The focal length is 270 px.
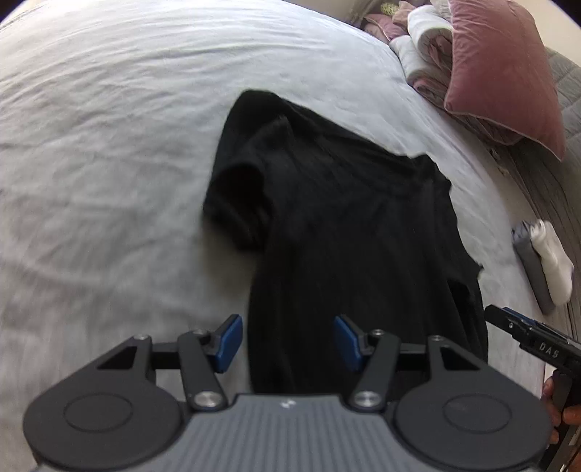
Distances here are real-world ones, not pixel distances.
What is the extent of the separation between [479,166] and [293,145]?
541mm

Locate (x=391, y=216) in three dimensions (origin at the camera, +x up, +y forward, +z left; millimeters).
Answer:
(42, 280, -114)

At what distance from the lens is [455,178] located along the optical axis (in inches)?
16.47

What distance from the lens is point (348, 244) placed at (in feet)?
0.77

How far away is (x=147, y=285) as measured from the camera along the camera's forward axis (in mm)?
158

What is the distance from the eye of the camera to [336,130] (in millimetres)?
314

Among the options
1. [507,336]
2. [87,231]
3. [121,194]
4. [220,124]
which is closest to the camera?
[87,231]

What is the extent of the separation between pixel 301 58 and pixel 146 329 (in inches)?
20.94

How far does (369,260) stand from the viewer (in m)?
0.24

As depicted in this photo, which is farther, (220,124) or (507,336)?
(507,336)

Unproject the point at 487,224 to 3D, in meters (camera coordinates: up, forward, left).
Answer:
(0.055, 0.392, -0.360)

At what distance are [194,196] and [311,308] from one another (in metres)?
0.12

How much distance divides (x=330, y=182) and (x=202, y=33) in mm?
408

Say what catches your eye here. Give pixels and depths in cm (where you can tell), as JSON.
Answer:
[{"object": "white bed sheet", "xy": [109, 163], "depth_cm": 18.4}, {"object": "pink pillow", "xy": [505, 73]}, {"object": "black T-shirt", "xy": [345, 225], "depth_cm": 24.5}]

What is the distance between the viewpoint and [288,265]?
20.1 centimetres

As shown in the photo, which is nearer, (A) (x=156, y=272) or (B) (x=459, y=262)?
(A) (x=156, y=272)

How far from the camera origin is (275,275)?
19.2cm

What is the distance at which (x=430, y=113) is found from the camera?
1.866 ft
